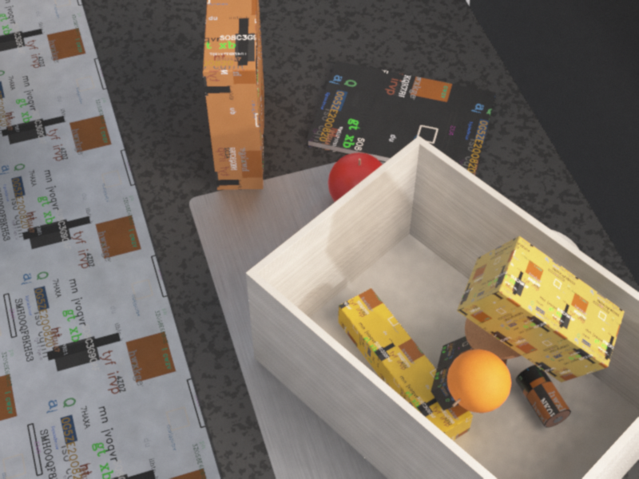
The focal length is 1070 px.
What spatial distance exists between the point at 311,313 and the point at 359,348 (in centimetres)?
7.1

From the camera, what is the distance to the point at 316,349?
1.056 metres

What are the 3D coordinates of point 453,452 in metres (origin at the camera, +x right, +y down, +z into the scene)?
(0.120, 0.191, 0.961)

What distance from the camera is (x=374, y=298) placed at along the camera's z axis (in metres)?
1.211

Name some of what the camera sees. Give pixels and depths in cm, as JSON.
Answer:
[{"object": "battery", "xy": [542, 396], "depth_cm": 114.5}]

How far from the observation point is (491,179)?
1.368 m

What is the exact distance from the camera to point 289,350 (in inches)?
43.91

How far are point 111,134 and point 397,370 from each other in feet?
5.486

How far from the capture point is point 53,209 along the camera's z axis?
2.523 m

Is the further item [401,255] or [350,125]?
[350,125]

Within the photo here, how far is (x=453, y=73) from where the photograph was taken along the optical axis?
1.479 meters

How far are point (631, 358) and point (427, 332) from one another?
0.230 metres

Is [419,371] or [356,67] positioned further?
[356,67]

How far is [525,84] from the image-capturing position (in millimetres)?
1753

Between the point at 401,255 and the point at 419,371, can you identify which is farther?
the point at 401,255

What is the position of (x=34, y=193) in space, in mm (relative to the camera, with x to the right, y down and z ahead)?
(-679, -110, 2552)

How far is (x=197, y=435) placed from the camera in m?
2.179

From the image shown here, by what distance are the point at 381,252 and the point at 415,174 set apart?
0.115 metres
